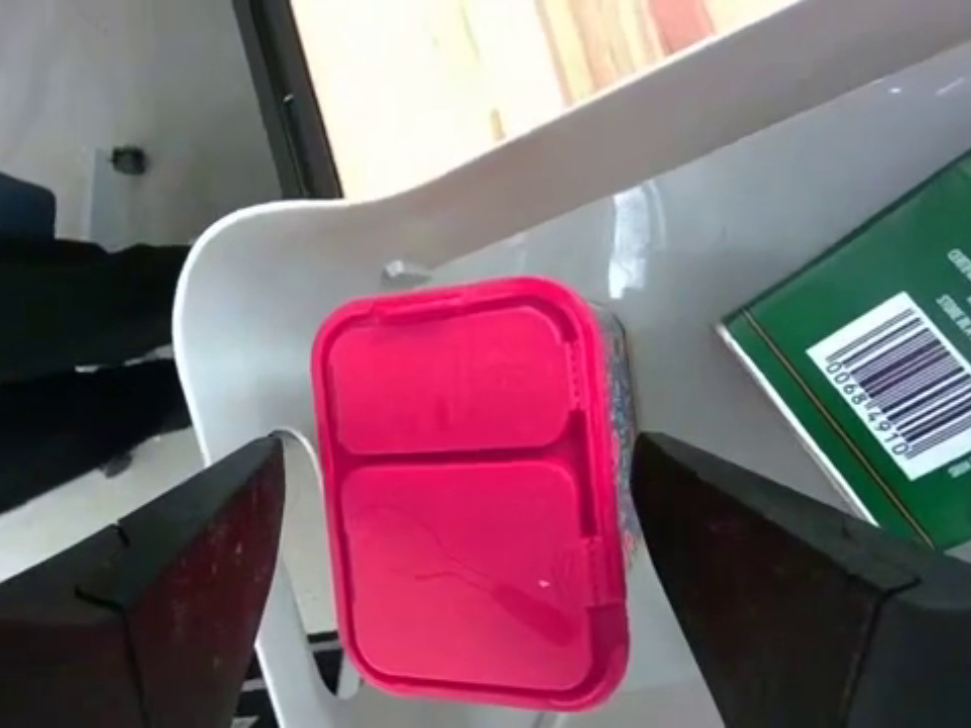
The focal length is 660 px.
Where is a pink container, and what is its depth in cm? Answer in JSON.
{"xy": [466, 486], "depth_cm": 10.2}
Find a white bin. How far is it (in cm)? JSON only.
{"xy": [435, 185], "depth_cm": 13.4}
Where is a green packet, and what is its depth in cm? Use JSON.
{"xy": [921, 326], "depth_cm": 11.7}
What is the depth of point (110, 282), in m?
0.724
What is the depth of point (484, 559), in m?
0.101
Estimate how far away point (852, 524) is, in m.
0.073
